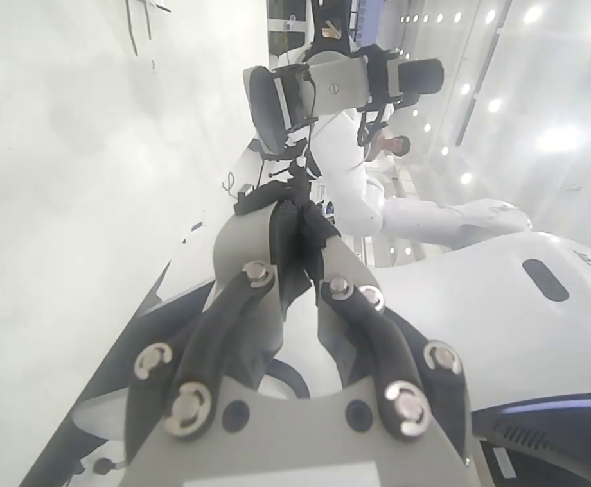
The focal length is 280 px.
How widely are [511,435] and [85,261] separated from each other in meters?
0.492

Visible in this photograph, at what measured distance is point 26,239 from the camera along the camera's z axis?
19.4 centimetres

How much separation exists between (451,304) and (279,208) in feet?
1.200

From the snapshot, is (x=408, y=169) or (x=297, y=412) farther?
(x=408, y=169)

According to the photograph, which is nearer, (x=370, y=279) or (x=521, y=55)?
(x=370, y=279)

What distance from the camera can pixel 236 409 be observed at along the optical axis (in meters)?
0.065

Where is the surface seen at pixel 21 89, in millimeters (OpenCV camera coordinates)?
(-167, -95, 171)

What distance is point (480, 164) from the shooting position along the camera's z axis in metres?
4.681

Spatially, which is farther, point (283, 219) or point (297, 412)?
point (283, 219)

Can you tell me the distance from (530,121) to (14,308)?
17.947 ft

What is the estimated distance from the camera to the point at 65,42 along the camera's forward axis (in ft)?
0.630

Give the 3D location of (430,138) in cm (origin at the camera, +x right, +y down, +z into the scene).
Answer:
(286.2, -224.7, 574.2)

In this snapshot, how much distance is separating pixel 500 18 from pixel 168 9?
20.270ft

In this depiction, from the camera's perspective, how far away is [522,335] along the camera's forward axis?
33.8cm

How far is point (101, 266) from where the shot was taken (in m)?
0.261

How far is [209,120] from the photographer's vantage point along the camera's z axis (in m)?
0.421

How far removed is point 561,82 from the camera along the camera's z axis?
11.362ft
